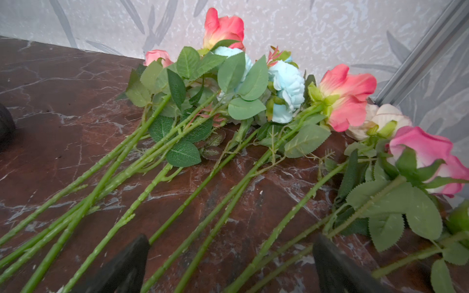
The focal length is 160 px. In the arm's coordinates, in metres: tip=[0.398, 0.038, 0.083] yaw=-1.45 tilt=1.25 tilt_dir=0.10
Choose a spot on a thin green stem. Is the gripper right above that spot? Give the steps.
Thin green stem: pixel (126, 218)
Where the gripper would land: (223, 270)
Offset right in the image ≈ -0.099 m
Offset up in the image ≈ 0.037 m
Image right, in the arm's axes = (cos(yaw), sin(yaw)) = (cos(-1.45), sin(-1.45)) = (0.121, -0.993)
Image up, in the arm's axes = (-sin(yaw), cos(yaw)) = (0.993, 0.121)
Move = offset right × image right + offset up × image up = -0.099 × (0.121, -0.993) + 0.037 × (0.993, 0.121) = (0.025, 0.103) m
New position = tip + move = (0.398, 0.038) + (0.025, 0.103) = (0.423, 0.141) m
Length of the move = √(0.025² + 0.103²) = 0.106 m
Lined up (within 0.02 m)? 0.106 ≥ 0.02, so no
